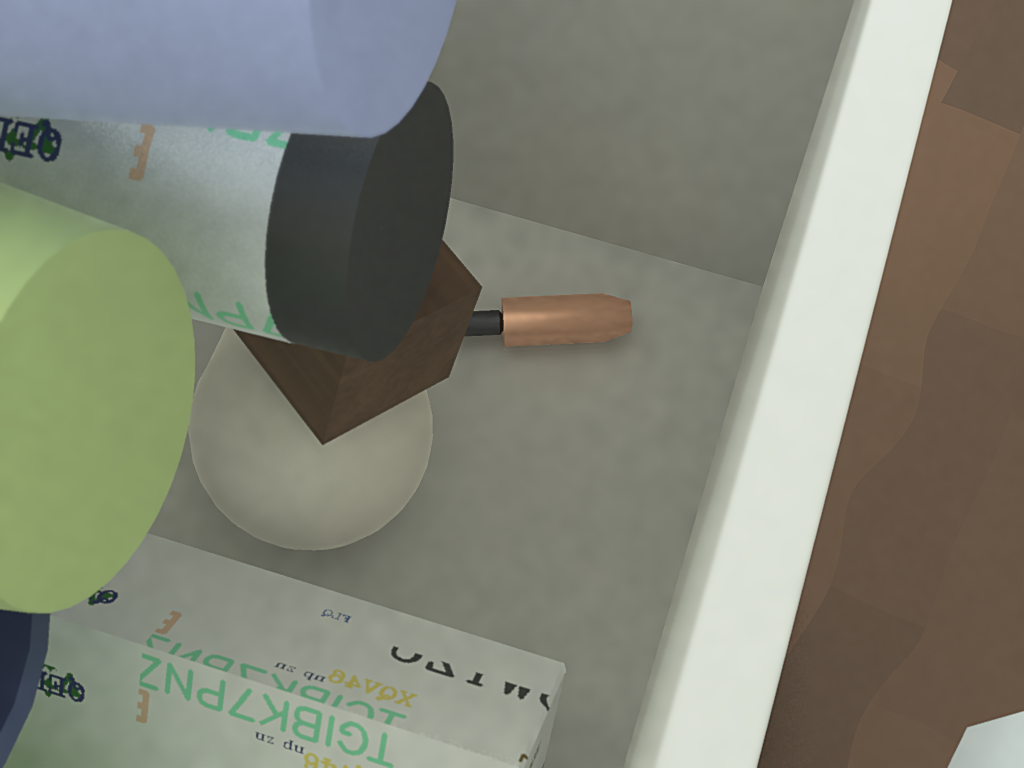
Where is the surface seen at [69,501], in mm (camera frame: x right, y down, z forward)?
(-65, 17, 243)

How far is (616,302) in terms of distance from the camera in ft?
1.36

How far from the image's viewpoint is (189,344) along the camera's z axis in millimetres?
266

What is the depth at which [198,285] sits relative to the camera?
0.942 feet

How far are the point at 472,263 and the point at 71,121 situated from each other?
0.16m

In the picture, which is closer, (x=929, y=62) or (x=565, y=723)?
(x=929, y=62)

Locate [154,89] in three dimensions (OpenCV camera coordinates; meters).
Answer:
(-0.047, -0.039, 0.217)

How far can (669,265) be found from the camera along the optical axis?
43.4 cm

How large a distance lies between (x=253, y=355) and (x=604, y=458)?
0.10 meters

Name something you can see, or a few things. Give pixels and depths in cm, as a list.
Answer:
- plug [555,319]: 41.3 cm

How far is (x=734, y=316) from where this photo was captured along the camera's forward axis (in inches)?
16.83

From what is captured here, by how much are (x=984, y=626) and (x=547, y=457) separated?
0.369 feet

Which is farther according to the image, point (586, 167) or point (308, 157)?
point (586, 167)

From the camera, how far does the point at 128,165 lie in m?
0.28

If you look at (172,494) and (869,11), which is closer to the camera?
(869,11)

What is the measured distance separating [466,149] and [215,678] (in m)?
0.16

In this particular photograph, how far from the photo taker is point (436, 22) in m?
0.24

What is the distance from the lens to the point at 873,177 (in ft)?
0.62
